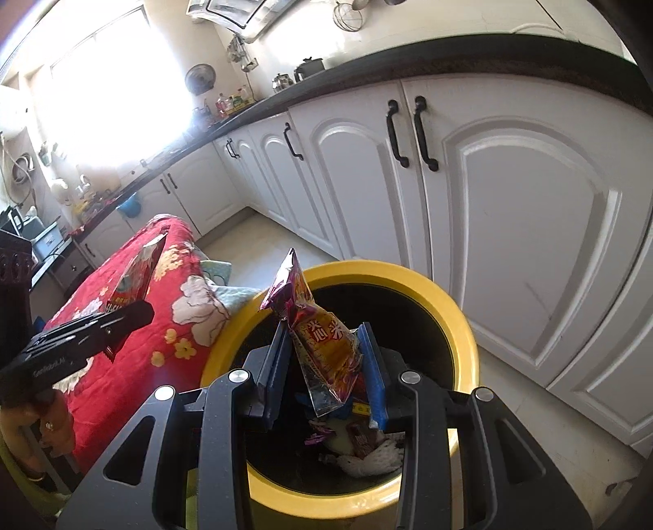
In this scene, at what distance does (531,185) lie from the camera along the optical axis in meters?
0.233

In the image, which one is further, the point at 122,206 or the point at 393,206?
the point at 122,206

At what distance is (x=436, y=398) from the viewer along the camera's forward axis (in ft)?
0.214

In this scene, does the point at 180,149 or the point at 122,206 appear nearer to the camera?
the point at 122,206

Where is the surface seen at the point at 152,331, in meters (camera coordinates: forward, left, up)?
(0.239, 0.203, -0.075)

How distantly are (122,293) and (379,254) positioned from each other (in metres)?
0.648

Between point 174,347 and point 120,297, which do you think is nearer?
point 120,297

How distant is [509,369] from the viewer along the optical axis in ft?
1.550

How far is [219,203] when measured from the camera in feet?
5.622

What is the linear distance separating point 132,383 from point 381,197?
1.843 ft

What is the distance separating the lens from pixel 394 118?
358 mm

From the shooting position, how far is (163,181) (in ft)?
4.621

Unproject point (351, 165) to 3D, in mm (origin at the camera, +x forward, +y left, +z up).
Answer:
(549, -62, 239)

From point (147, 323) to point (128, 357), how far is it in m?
0.148

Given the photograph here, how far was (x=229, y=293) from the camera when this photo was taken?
11.60 inches

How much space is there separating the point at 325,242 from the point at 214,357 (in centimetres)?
78.5

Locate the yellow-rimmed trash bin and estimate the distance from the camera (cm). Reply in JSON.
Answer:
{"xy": [461, 326], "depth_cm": 18.9}

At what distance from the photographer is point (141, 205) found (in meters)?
1.359
